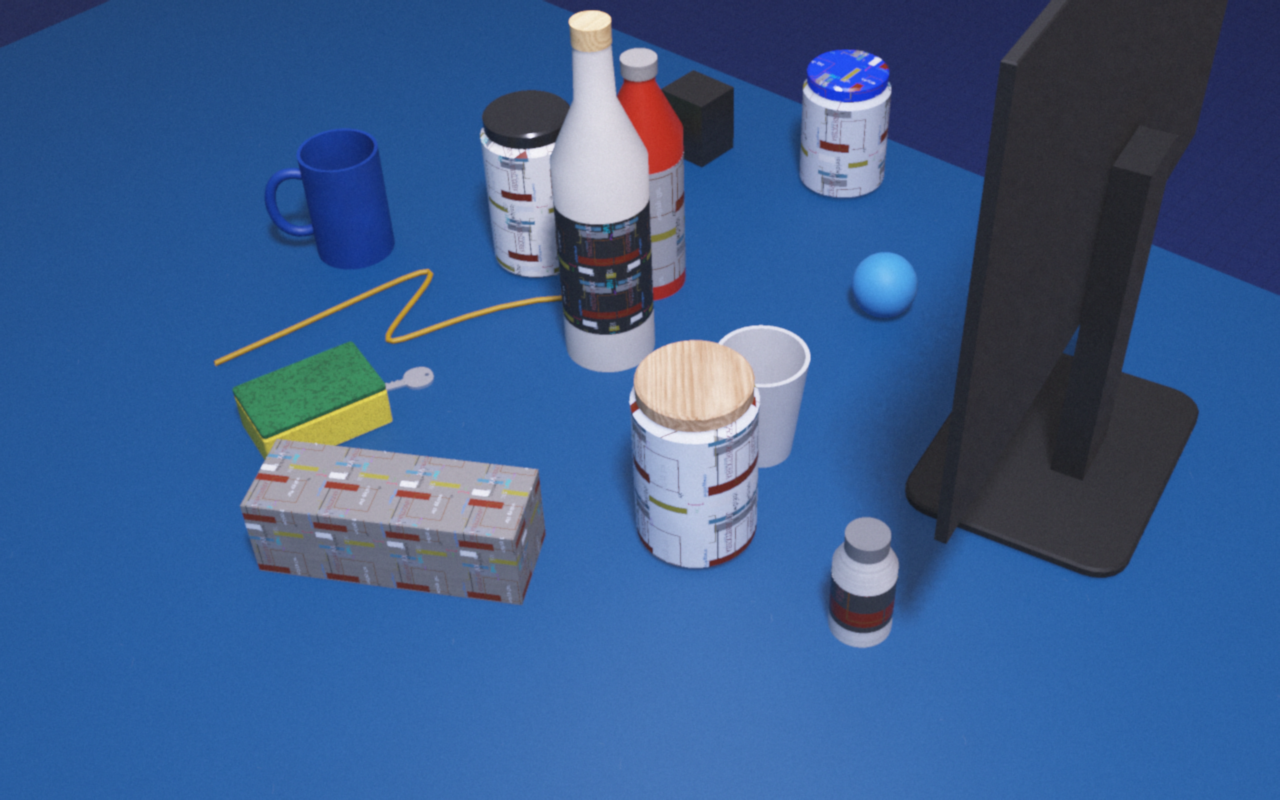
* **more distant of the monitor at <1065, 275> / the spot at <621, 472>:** The spot at <621, 472>
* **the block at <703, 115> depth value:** 4.7 ft
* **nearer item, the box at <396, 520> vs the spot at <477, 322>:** The box at <396, 520>
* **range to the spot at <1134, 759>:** 3.1 ft
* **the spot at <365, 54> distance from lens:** 5.5 ft
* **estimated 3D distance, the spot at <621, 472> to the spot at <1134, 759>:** 1.4 ft
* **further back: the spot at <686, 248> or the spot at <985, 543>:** The spot at <686, 248>
